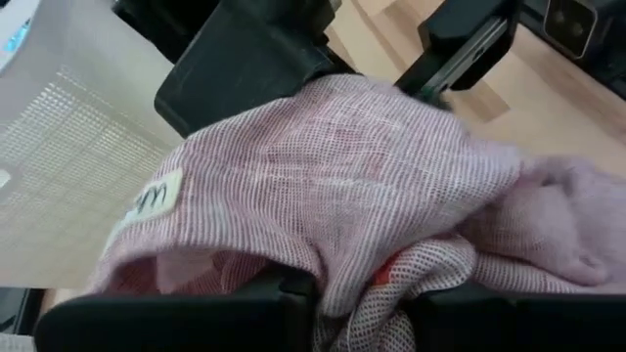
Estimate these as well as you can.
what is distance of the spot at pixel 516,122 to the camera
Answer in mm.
252
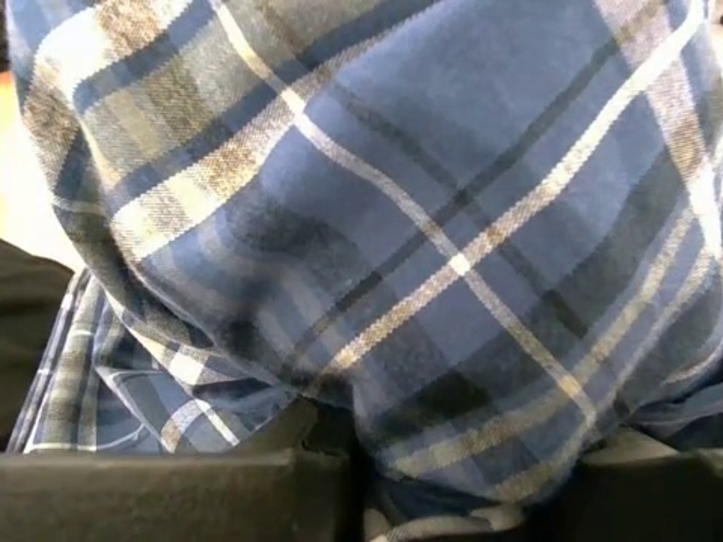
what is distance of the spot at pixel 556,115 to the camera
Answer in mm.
55
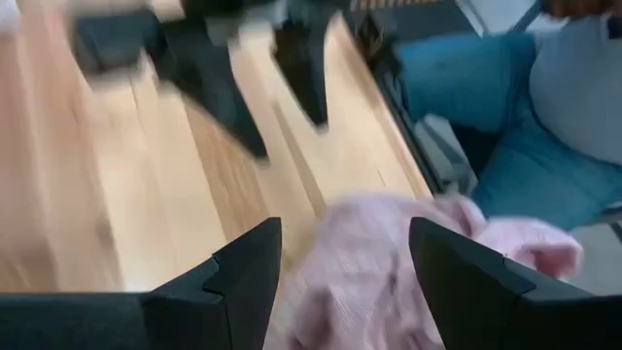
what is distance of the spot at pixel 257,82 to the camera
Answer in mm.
360
